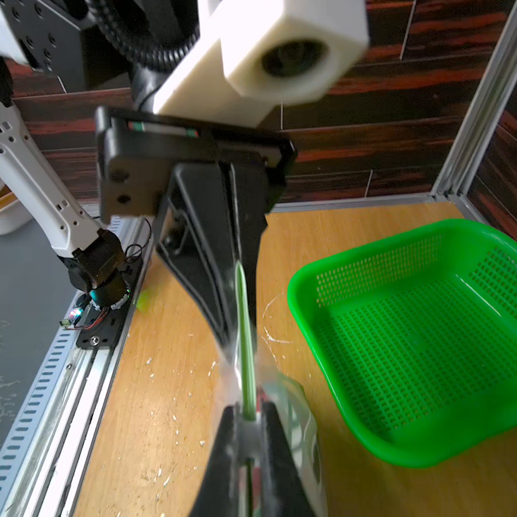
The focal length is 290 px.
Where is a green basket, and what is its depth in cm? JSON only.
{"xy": [454, 336], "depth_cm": 45.8}
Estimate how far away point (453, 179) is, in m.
0.706
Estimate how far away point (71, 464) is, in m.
0.396
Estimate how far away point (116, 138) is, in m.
0.113
